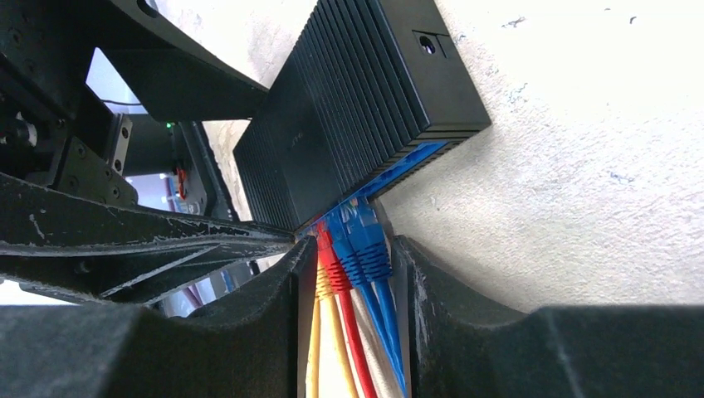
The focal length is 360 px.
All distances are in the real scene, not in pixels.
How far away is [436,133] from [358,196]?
0.051 meters

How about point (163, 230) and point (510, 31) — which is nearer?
point (510, 31)

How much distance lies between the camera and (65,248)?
10.5 centimetres

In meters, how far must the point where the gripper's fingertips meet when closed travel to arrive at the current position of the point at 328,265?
0.023

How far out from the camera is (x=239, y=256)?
0.548 feet

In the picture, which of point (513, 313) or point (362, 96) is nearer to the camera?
point (513, 313)

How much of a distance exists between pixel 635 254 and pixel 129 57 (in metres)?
0.202

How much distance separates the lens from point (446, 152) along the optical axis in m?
0.125

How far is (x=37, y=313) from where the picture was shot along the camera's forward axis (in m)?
0.033

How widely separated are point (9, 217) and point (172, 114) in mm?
115

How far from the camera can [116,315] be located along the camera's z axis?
0.033 m

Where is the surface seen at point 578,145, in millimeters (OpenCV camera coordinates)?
(58, -15, 94)

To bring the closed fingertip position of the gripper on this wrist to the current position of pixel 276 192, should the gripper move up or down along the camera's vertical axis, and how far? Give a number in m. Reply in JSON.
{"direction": "up", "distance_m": 0.032}

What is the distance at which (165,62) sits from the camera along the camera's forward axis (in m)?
0.164

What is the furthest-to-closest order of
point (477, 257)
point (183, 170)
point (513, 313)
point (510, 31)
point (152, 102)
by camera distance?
1. point (183, 170)
2. point (152, 102)
3. point (477, 257)
4. point (510, 31)
5. point (513, 313)

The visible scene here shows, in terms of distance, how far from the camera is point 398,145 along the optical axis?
0.108 metres

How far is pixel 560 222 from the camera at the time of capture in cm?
10.0

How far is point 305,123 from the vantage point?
14.6 cm

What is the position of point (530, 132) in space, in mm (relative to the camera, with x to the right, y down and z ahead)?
(50, -21, 103)

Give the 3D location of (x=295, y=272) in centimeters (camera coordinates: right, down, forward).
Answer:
(-1.7, 1.9, 9.9)

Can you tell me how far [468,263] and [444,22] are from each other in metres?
0.082

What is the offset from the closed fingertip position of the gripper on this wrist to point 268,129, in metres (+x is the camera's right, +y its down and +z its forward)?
(-0.041, -0.061, 0.023)

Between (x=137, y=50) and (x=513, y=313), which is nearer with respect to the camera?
(x=513, y=313)

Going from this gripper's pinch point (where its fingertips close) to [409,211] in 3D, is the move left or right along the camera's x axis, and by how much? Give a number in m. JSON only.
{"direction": "right", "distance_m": 0.022}

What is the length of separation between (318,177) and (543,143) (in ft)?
0.267

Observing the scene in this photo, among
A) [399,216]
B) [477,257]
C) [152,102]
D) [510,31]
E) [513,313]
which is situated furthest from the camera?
[152,102]
